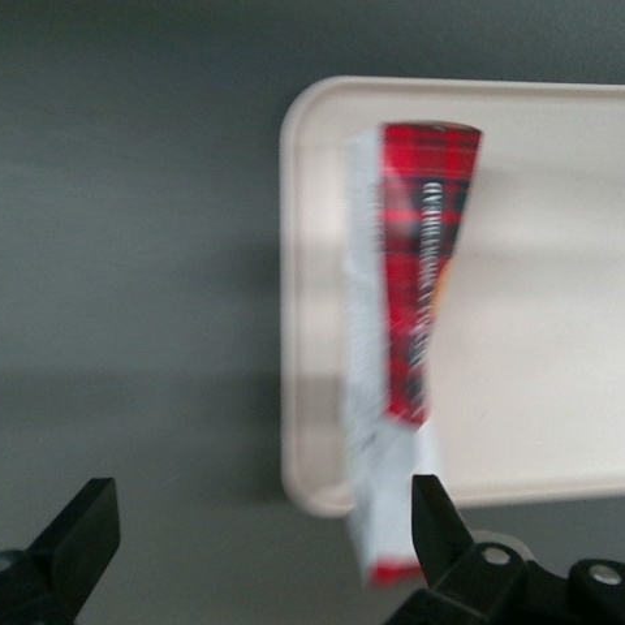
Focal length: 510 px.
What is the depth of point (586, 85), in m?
0.283
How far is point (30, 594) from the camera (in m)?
0.089
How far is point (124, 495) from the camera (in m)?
0.322
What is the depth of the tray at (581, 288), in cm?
32.8
